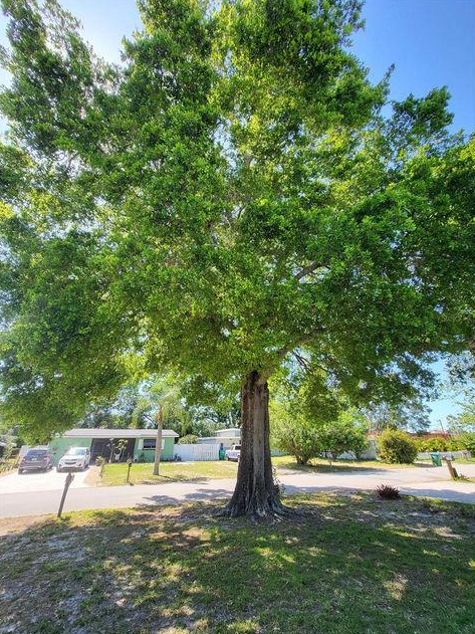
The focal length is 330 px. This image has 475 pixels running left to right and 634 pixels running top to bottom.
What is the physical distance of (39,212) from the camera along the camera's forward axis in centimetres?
883

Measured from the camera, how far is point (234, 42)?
8.11m

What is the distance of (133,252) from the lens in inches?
271

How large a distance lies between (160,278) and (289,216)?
9.51 feet

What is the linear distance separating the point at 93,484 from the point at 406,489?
51.1 ft

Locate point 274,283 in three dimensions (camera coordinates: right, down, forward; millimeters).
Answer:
(764, -681, 6781)

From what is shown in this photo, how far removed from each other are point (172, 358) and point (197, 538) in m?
4.69

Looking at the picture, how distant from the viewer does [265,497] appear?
10.1 meters

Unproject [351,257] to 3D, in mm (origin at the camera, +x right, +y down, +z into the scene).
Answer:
(2091, -1081, 6018)

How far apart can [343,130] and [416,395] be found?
25.1ft

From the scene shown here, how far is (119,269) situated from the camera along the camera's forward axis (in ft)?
22.8

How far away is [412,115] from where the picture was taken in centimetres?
817

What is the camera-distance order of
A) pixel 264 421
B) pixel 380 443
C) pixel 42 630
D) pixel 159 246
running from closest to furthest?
pixel 42 630
pixel 159 246
pixel 264 421
pixel 380 443

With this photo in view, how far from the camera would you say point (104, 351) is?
8.72 m

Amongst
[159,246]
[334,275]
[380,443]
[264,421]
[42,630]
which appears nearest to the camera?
[42,630]

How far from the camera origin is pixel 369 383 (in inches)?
392

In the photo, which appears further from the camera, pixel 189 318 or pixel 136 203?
pixel 189 318

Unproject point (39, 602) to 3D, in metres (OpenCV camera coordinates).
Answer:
(-2.89, 4.16, 4.81)

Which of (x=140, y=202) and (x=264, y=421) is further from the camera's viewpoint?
(x=264, y=421)

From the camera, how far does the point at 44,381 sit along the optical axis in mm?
9122

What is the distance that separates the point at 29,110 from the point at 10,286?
422 cm

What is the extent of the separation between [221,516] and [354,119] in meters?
11.3
